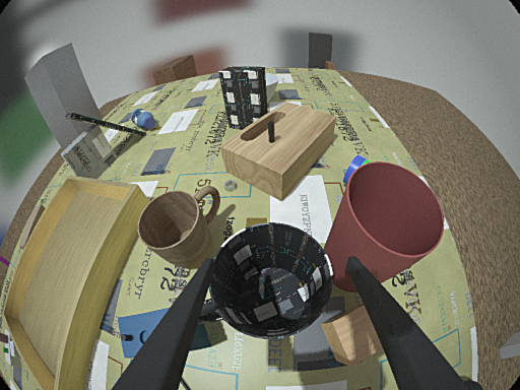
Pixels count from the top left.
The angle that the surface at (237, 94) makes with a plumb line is 0°.
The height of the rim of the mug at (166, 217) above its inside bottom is 7 centimeters.
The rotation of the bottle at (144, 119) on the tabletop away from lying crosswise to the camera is 41°.
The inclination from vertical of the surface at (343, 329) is 90°.
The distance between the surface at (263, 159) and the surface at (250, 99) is 16 centimeters.
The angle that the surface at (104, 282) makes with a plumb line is 0°.
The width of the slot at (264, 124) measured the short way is 3 centimeters.
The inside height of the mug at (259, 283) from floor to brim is 9 centimeters.
